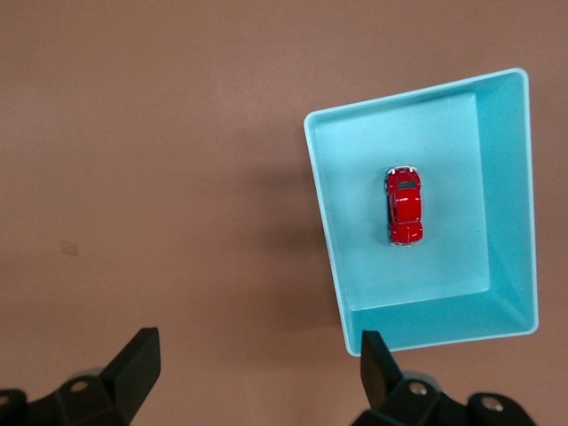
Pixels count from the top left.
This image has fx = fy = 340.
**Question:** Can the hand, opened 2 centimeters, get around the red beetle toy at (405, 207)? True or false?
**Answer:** False

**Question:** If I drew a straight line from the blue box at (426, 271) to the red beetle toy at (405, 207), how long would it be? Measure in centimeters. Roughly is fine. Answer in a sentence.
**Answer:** In the real scene, the blue box at (426, 271) and the red beetle toy at (405, 207) are separated by 12 centimeters, point to point.

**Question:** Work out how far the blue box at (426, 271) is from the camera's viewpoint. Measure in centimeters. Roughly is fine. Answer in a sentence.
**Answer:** Relative to the camera, the blue box at (426, 271) sits at a depth of 52 centimeters.

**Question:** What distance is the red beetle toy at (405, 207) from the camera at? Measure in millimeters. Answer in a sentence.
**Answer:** The red beetle toy at (405, 207) lies at roughly 464 millimeters from the camera.

